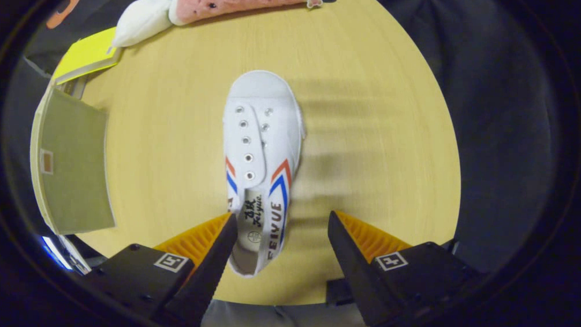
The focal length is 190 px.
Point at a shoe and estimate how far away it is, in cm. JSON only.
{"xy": [263, 122], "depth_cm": 17.4}
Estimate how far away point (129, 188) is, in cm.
21.4
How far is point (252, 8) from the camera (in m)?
0.258
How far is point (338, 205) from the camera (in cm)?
18.6
